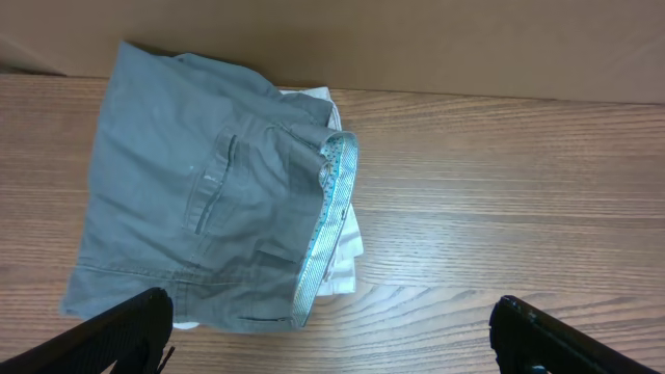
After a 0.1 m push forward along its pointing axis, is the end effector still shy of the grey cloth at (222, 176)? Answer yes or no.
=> yes
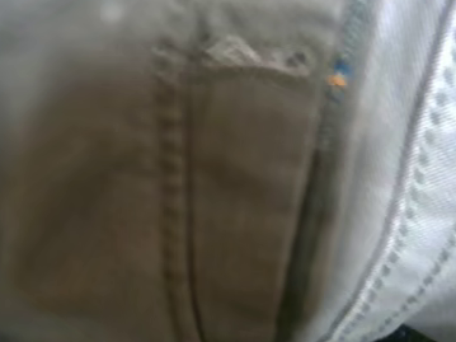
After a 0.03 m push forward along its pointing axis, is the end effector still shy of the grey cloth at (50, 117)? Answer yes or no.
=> no
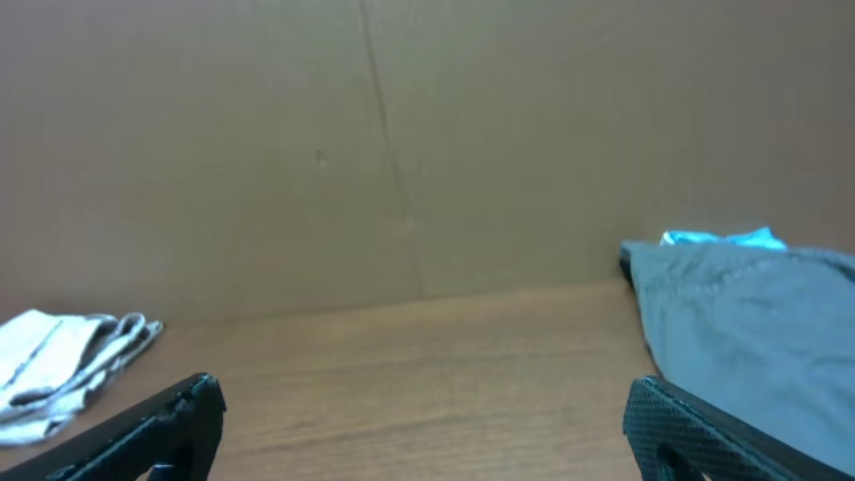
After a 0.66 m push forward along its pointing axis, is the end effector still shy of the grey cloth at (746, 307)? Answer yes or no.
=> no
